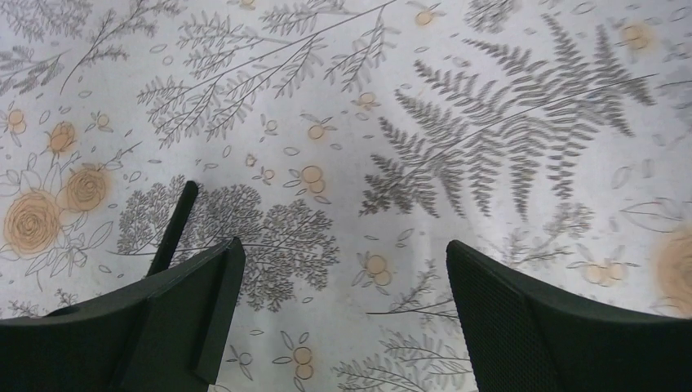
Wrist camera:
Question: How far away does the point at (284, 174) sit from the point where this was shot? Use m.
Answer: 0.196 m

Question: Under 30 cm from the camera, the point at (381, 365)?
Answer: yes

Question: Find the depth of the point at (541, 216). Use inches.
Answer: 6.9 in

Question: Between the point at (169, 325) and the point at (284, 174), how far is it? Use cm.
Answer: 11.8 cm

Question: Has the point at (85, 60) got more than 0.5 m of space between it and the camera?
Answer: no

